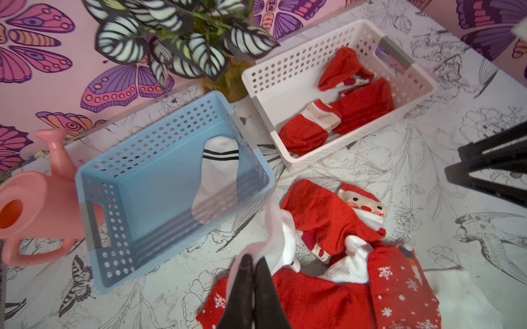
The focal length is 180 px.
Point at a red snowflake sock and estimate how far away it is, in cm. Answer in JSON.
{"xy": [405, 300], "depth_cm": 25.4}
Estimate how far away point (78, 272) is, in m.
0.347
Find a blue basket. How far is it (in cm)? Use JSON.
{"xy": [141, 181], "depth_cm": 39.7}
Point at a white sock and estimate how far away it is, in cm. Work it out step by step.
Location: (220, 160)
Edges: (201, 177), (236, 185)
Apparent size = √((236 − 201)² + (185 − 177)²) = 36 px
Real size ≈ 7.4 cm
Depth = focal length × real size / apparent size = 180 × 7.4 / 36 = 37.0 cm
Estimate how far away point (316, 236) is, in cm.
31.2
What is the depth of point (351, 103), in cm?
39.2
